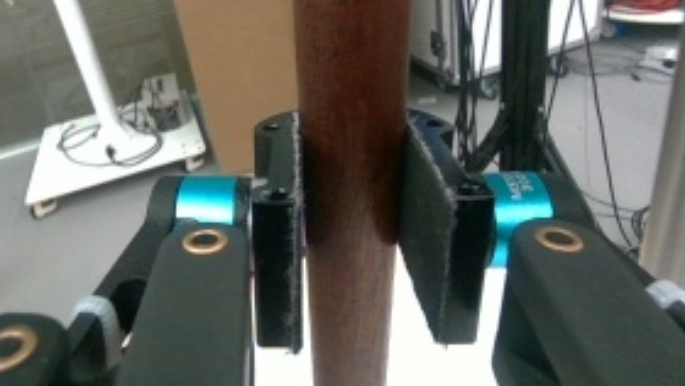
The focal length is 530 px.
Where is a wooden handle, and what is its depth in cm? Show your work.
Location: (363, 140)
Edges: (302, 133), (404, 133)
Size in the image = 404 - 302 = 102 px
Real size ≈ 1.9 cm
Distance = focal length * real size / size in the image = 530 * 1.9 / 102 = 9.9 cm
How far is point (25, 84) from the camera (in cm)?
234.5
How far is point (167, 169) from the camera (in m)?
2.06
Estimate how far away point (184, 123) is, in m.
2.25
